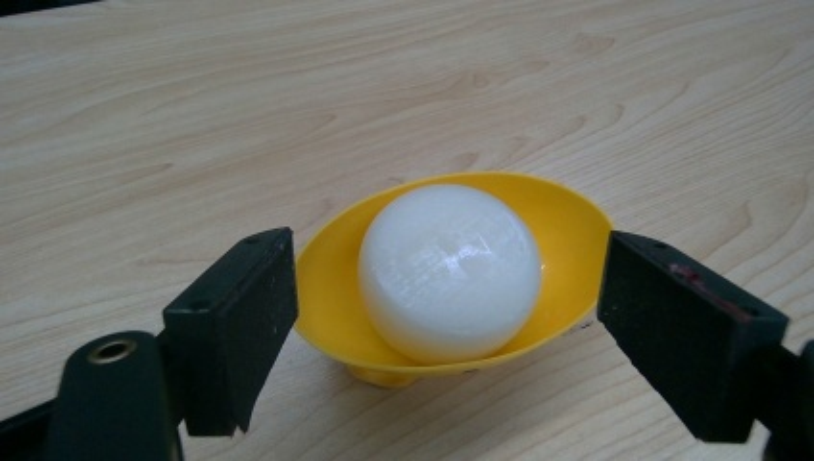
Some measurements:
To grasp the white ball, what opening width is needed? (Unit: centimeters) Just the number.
6.3
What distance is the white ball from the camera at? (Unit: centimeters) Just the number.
14.0
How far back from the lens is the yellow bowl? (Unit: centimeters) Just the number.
17.4
